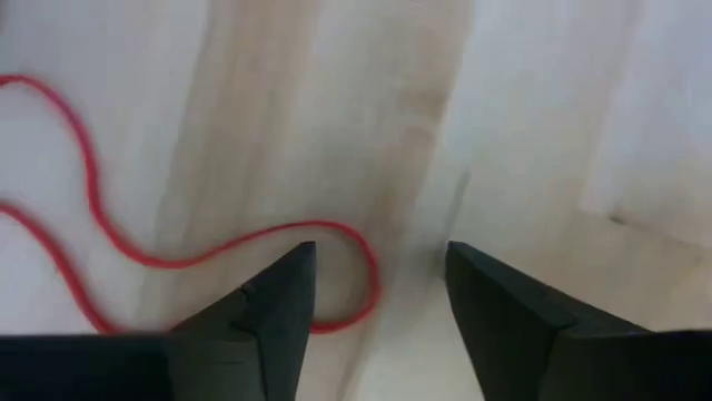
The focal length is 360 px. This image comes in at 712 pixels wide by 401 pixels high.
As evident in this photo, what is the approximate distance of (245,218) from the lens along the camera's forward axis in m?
0.10

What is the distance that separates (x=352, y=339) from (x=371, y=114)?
6.0 centimetres

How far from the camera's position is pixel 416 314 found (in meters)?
0.10

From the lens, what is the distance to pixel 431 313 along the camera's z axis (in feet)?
0.32

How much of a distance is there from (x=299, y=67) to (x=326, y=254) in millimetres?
50

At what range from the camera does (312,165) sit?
0.313 ft

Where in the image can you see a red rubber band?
[122,251]

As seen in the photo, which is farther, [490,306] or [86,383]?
[490,306]

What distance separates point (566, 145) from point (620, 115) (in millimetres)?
16

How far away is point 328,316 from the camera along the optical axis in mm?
97

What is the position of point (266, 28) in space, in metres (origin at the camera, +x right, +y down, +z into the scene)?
(-0.023, -0.045, 0.094)

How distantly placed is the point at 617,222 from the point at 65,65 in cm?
15.3

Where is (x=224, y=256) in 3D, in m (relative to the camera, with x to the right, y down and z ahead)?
(-0.035, 0.015, 0.096)

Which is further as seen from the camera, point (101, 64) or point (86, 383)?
point (101, 64)

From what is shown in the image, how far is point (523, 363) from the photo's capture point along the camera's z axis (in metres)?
0.07

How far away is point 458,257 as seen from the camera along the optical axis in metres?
0.10

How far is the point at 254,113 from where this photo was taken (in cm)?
9.5
